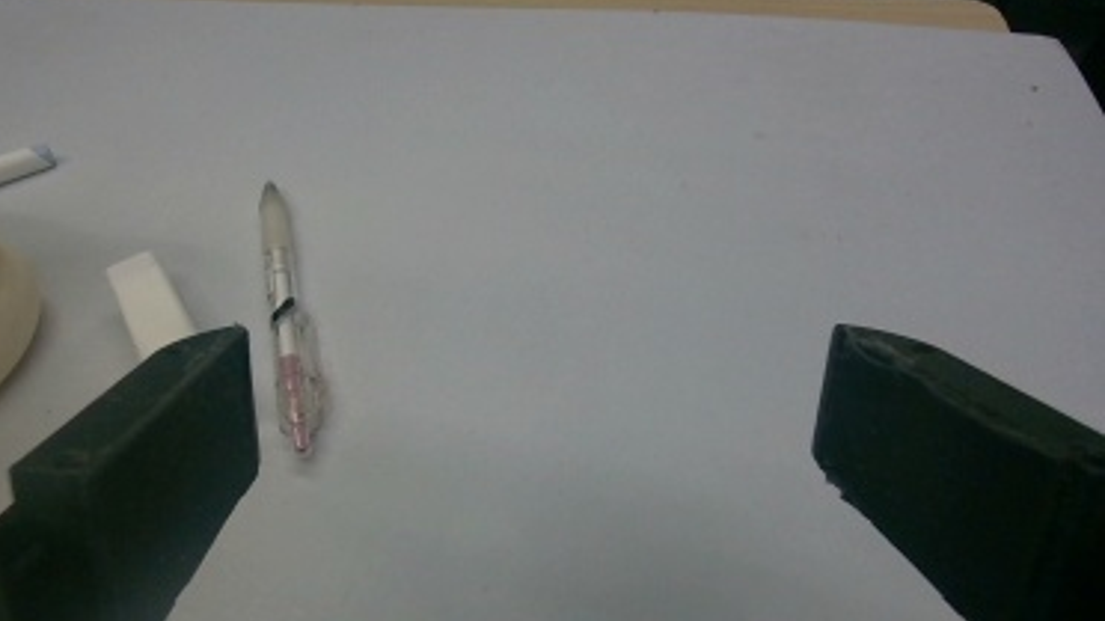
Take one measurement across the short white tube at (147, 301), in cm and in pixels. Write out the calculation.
True size: about 1.9 cm
Opposite edges: (124, 313), (174, 288)
Size in pixels = sqrt((174 - 124)^2 + (313 - 288)^2) = 56 px
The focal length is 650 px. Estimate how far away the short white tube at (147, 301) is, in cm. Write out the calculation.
Depth = focal length * true size / size in pixels = 650 * 1.9 / 56 = 22.1 cm
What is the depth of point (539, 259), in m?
0.248
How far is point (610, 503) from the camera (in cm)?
17.9
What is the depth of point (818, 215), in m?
0.249
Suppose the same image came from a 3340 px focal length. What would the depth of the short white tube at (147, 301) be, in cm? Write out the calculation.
Depth = focal length * true size / size in pixels = 3340 * 1.9 / 56 = 113.3 cm
